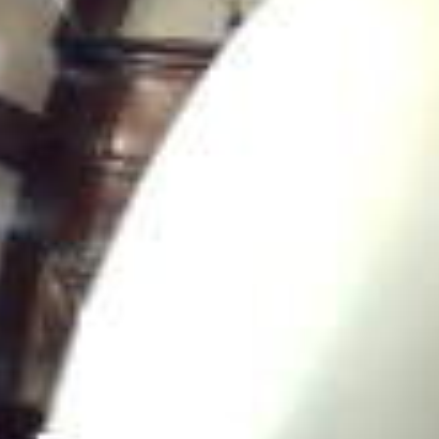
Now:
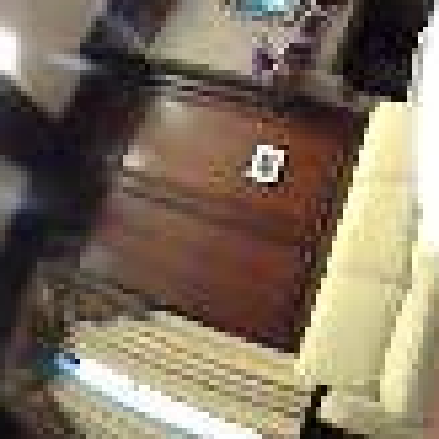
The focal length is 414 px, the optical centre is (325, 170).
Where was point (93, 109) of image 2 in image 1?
[73, 102]
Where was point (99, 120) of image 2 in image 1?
[81, 111]
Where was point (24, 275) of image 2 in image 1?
[32, 274]
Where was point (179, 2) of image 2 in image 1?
out of view
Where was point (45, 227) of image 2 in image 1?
[45, 223]
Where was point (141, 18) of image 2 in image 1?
[107, 2]
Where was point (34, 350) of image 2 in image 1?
[54, 344]
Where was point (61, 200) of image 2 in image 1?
[56, 194]
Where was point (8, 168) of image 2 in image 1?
out of view
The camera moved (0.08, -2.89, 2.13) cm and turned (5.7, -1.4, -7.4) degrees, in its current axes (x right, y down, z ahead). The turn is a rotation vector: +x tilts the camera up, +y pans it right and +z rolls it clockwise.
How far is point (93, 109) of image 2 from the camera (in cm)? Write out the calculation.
In image 1: (73, 102)
Lens distortion: too large to triangulate
Depth ≈ 427.9 cm
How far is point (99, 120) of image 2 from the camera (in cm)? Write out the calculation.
In image 1: (81, 111)
Lens distortion: too large to triangulate
Depth ≈ 420.4 cm
